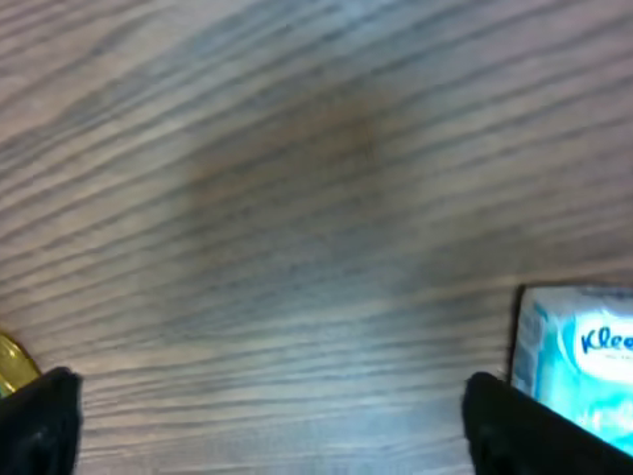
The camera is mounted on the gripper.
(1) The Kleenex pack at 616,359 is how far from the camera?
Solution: 14.6 centimetres
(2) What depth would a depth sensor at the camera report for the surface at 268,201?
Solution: 15.6 centimetres
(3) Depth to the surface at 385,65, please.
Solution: 14.0 centimetres
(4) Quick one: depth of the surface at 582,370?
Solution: 14.8 centimetres
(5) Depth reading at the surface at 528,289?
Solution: 16.2 centimetres
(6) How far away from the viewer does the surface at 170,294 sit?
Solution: 17.0 centimetres
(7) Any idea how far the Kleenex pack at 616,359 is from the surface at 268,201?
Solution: 12.7 centimetres
